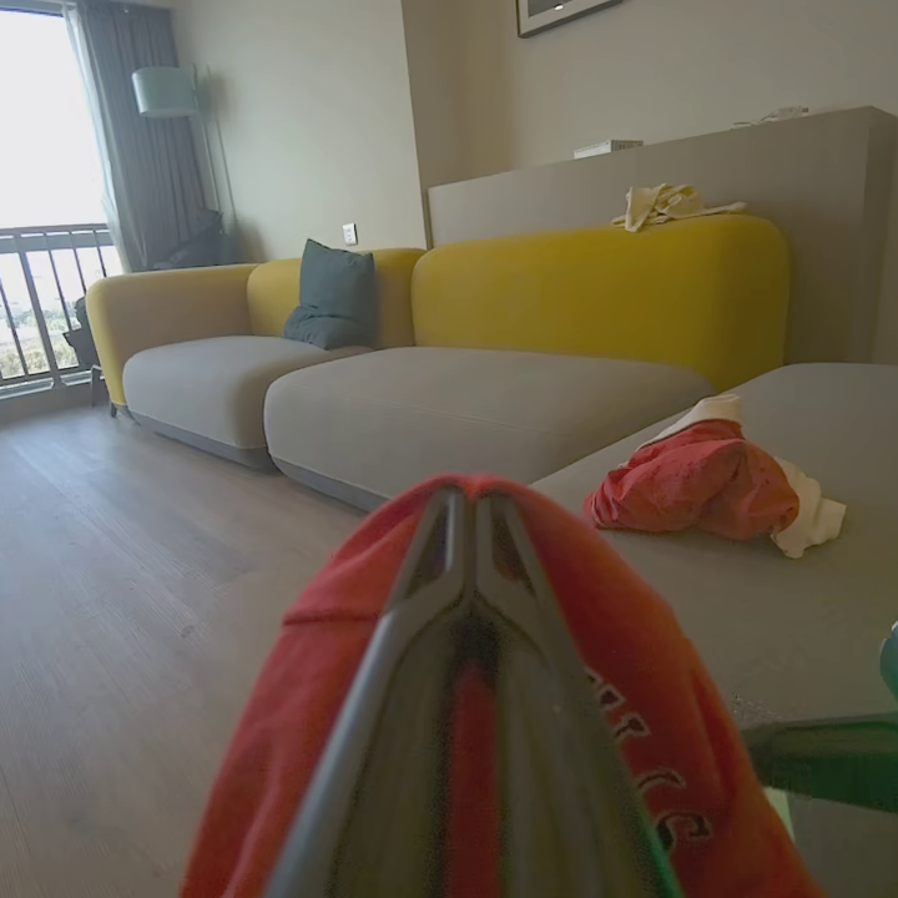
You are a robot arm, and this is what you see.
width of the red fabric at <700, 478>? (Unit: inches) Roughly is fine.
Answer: 4
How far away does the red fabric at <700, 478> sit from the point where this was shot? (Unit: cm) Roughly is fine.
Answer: 52
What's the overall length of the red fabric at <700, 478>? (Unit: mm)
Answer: 157
